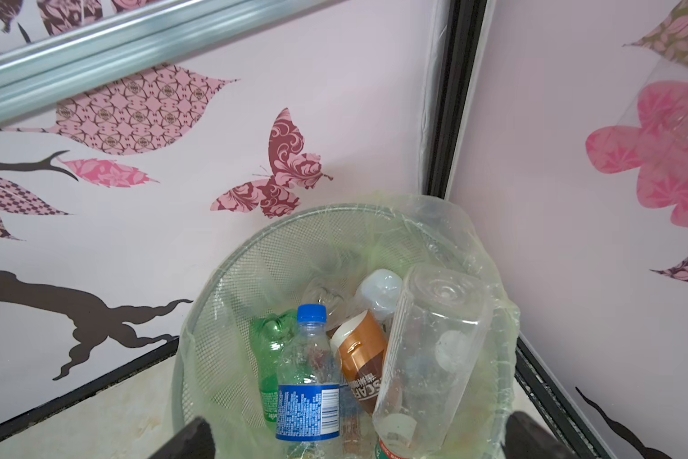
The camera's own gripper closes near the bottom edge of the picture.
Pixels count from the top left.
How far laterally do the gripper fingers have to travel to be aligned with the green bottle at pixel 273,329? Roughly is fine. 9cm left to line up with the green bottle at pixel 273,329.
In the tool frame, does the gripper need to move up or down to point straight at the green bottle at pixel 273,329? To aim directly at the green bottle at pixel 273,329, the end effector must shift, in its own frame, down.
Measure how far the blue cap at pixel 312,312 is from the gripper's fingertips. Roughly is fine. Close to 21cm.
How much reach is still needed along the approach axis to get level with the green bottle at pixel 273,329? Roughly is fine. Still 20cm.
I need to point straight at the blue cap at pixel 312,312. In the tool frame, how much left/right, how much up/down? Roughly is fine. In the gripper's own frame, pointing the fingers straight at the blue cap at pixel 312,312 calls for a shift of 4cm left and 9cm down.
